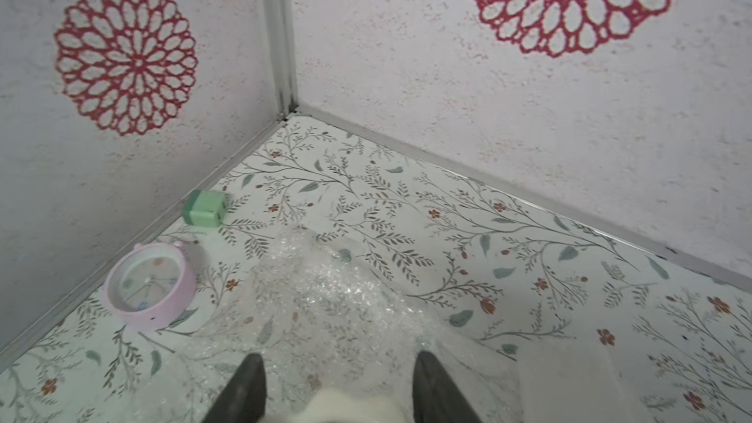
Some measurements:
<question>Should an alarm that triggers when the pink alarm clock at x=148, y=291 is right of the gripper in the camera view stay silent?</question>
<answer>Yes</answer>
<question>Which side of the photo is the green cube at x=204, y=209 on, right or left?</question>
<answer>Left</answer>
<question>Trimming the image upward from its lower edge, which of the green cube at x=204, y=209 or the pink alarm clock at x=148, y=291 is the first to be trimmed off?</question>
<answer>The pink alarm clock</answer>
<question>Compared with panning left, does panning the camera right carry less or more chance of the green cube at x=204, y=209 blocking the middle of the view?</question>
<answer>Less</answer>
